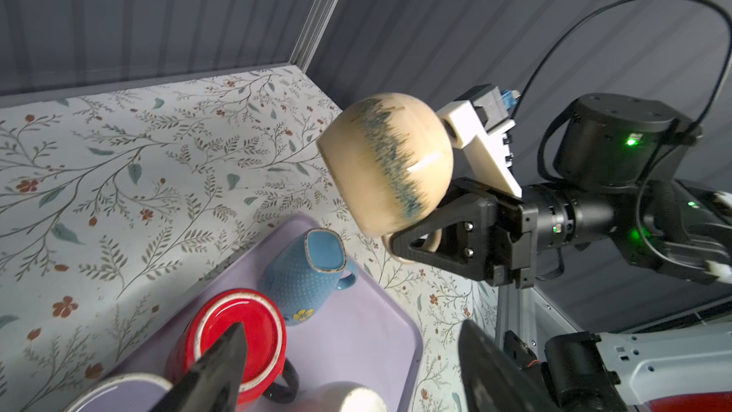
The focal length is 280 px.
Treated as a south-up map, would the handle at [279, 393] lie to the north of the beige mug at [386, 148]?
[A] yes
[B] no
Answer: [A]
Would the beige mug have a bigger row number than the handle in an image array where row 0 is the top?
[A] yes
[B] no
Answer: [B]
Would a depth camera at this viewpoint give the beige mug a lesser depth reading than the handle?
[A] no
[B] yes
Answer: [B]
